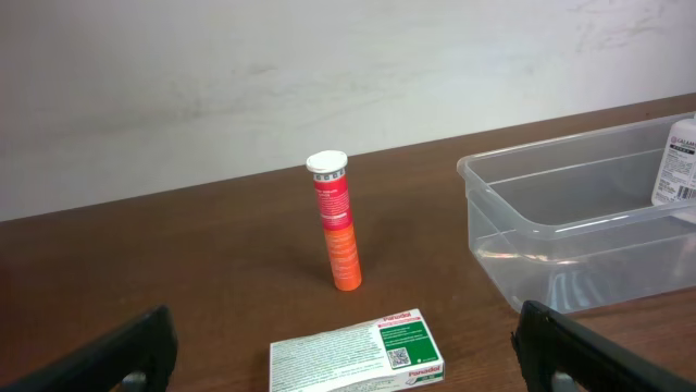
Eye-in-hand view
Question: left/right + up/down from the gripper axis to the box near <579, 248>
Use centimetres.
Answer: Right by 16.0 cm, down by 6.7 cm.

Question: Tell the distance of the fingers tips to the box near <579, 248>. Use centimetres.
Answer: 21.7 cm.

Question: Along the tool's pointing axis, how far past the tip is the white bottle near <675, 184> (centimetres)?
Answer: 25.7 cm.

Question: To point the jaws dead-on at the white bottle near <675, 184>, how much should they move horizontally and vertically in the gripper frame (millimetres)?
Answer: Right by 334 mm, down by 74 mm.

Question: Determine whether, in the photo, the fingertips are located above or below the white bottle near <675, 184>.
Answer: Below.

